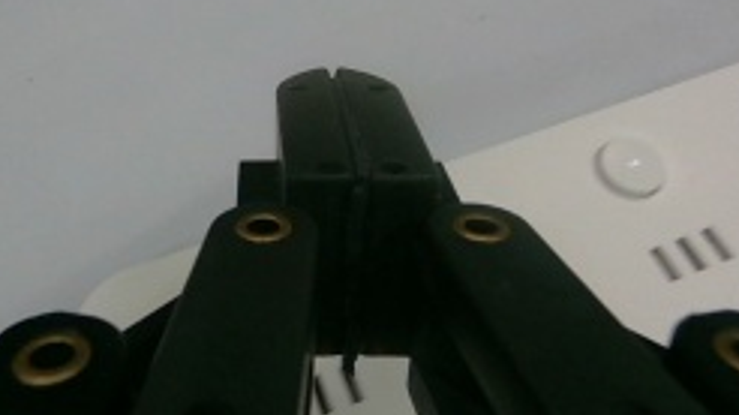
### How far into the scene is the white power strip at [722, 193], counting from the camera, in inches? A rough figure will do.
6 inches

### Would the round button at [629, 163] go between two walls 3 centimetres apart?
Yes

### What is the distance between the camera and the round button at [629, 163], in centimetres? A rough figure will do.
15 centimetres

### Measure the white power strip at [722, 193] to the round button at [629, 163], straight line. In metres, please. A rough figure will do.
0.02 metres

